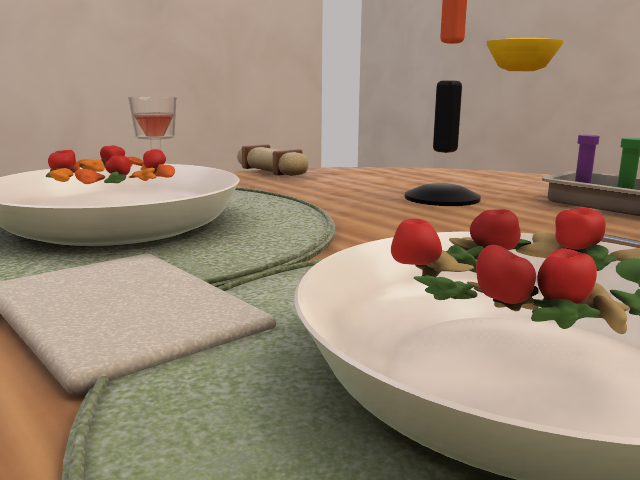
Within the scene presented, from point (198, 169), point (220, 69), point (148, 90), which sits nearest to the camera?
point (198, 169)

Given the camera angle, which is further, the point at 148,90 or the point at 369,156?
the point at 369,156

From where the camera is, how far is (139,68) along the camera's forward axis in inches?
109.31

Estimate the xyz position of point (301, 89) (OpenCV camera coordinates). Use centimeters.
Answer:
(-10.7, -87.4, 342.0)

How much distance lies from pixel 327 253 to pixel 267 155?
52.4 cm

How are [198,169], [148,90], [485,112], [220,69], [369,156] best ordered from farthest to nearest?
[369,156], [485,112], [220,69], [148,90], [198,169]

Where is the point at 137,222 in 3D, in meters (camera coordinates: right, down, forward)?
(-0.173, -0.017, 0.558)

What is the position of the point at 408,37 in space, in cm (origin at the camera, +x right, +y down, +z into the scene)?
(61.4, -140.6, 408.8)

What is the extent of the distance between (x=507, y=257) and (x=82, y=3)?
274.5 centimetres

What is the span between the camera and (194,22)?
290.8cm

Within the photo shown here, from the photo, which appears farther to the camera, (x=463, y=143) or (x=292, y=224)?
(x=463, y=143)

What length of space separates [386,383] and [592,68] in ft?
11.250

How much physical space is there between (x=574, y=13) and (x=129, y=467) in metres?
3.552

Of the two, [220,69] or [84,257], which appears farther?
[220,69]

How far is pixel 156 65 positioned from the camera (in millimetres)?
2827

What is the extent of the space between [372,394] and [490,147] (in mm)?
3706

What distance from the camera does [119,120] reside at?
2766 millimetres

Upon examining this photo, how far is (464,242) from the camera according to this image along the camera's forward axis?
0.357m

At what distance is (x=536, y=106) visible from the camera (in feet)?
11.349

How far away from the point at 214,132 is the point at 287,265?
268.9 centimetres

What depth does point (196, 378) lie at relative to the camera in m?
0.331

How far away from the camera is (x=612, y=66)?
3101mm

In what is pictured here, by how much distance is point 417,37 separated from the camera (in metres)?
4.029
